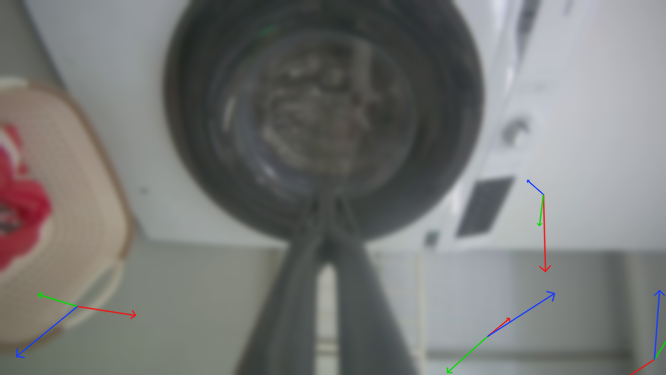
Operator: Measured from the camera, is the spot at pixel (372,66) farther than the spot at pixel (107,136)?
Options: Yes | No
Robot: No
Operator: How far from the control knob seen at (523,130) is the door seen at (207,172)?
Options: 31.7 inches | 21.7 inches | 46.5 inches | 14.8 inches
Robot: 21.7 inches
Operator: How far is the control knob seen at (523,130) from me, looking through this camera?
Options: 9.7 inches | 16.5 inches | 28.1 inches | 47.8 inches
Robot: 16.5 inches
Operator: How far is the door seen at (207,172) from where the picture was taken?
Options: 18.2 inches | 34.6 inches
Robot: 18.2 inches
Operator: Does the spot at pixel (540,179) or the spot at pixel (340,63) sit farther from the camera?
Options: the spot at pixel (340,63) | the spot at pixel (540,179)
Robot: the spot at pixel (540,179)
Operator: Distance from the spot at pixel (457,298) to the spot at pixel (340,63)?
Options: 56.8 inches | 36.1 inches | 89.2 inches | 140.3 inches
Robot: 89.2 inches
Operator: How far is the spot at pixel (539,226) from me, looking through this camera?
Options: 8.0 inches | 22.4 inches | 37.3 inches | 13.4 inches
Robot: 22.4 inches
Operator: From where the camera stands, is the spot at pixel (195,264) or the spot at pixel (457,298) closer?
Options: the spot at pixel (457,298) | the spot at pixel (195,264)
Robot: the spot at pixel (195,264)
